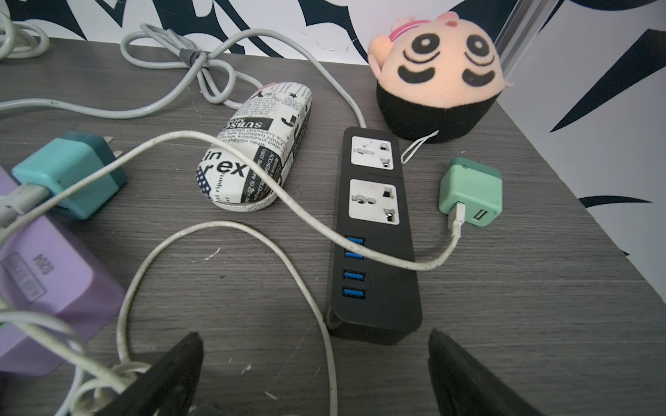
Query: If the teal charger at <75, 155> is pushed straight away from the black power strip at <373, 299>, which way does the teal charger at <75, 155> slide in the image, left or right?
Result: left
Query: Which of the teal charger at <75, 155> or the purple power strip at <54, 279> leaves more empty space between itself and the top of the image?
Result: the purple power strip
Query: If my eyes are on the purple power strip at <54, 279> and I'm where the camera is, should I glance left or right to spot the black power strip at <373, 299>?
Result: right
Query: Would the NumPy slice img[:, :img.shape[1] // 2] include the purple power strip at <54, 279>?
Result: yes
